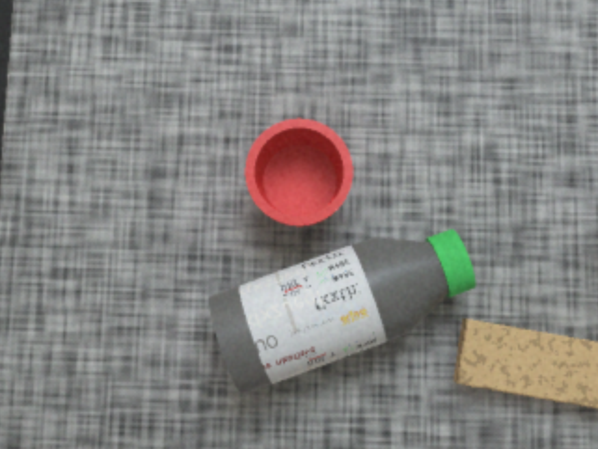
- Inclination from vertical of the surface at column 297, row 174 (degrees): 90
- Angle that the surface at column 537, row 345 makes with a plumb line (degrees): 90
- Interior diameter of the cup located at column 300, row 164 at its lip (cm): 4.2
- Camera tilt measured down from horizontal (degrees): 85
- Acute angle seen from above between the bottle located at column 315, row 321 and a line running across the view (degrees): 20
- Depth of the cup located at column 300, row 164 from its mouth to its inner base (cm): 3.1
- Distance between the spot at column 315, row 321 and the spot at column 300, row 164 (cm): 8.7
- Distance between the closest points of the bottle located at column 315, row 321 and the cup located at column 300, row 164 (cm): 1.5
